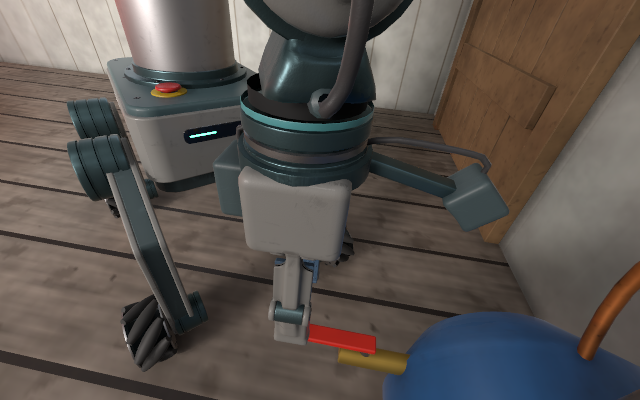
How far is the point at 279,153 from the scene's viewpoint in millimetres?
114

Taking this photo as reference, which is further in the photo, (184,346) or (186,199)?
(186,199)

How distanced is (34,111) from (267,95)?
1.78 meters

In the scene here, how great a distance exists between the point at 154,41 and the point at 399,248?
666mm

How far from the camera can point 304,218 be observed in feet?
0.41

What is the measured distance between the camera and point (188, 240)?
0.70 m

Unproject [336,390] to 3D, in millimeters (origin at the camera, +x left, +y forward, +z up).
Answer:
(-28, 457, -321)

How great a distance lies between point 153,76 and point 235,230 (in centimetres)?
42.3

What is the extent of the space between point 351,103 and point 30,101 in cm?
195.9

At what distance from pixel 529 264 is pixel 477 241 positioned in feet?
0.48

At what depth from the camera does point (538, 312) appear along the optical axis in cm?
58.3

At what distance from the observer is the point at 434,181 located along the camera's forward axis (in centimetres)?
13.8

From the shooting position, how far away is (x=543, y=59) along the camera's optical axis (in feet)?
2.15

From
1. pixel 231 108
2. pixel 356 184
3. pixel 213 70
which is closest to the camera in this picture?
pixel 356 184

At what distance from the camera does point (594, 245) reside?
1.574ft

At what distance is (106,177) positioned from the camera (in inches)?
14.83

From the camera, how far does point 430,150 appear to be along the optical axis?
1.22 m

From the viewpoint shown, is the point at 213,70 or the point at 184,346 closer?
the point at 213,70

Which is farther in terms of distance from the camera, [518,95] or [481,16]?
[481,16]

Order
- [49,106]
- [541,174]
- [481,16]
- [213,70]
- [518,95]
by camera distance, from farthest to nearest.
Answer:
1. [49,106]
2. [481,16]
3. [518,95]
4. [541,174]
5. [213,70]

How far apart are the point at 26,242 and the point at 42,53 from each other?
1903 mm

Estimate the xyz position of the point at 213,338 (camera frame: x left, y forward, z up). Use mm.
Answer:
(200, 510, -260)

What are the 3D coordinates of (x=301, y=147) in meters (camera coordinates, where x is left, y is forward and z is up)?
(0.007, 0.109, 0.021)
